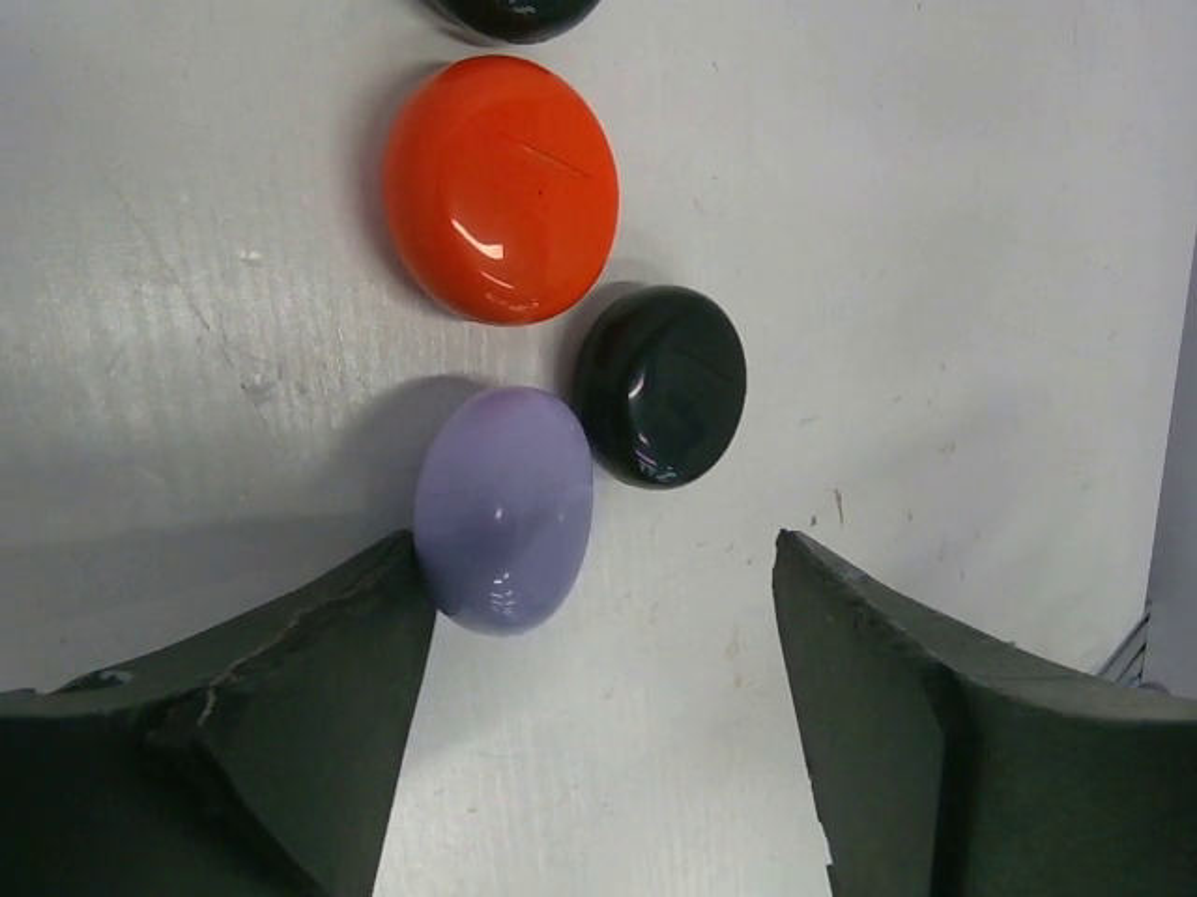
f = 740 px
### open gripper how much for the lilac case @ (504, 503)?
3.5 centimetres

### Given the lilac case @ (504, 503) and the black case @ (657, 385), return the one farther from the camera.
the black case

### How far back from the lens is the red case @ (500, 185)?
13.1 centimetres

